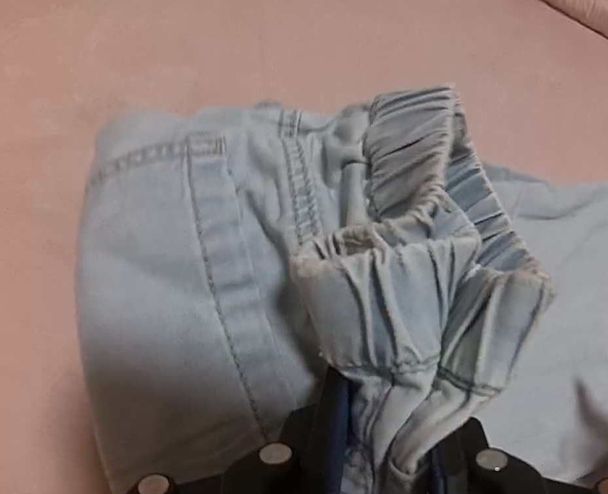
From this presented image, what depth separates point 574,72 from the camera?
0.372 metres

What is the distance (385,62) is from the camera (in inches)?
10.57

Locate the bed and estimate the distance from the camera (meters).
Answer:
(321, 15), 0.293 meters

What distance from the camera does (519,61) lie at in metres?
0.336

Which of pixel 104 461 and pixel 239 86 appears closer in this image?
pixel 104 461

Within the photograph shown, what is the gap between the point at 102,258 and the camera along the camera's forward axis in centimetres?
15.1

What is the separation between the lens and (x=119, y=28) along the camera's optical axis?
24.5cm

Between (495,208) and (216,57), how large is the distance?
201 mm

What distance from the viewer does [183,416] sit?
12.3cm

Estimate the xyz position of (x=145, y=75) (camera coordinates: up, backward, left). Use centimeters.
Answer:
(10.5, -21.9, 10.2)

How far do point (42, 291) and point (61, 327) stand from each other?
0.77 inches

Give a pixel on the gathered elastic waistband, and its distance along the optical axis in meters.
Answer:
(421, 271), 0.093 meters

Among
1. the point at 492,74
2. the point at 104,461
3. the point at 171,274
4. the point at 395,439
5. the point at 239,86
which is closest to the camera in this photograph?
the point at 395,439

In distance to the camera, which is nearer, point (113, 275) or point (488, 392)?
point (488, 392)

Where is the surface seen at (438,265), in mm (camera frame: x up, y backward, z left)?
(-4, -94, -33)

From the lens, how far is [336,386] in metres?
0.098

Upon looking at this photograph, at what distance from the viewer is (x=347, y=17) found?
29.9 cm

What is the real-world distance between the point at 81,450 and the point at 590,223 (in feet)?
0.900

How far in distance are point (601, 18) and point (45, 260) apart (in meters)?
0.851
